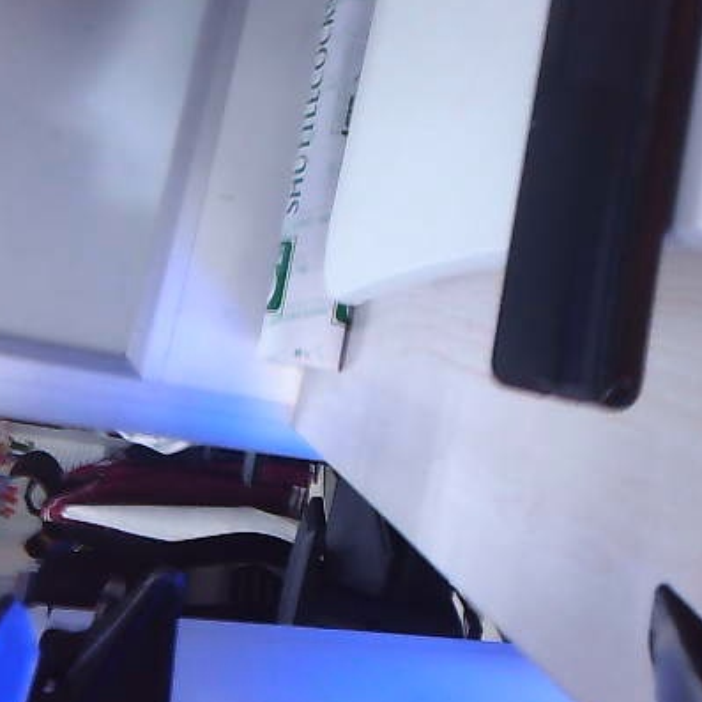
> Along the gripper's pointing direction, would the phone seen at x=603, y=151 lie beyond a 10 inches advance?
no
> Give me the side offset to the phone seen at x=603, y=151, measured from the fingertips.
Should be 57 millimetres right.
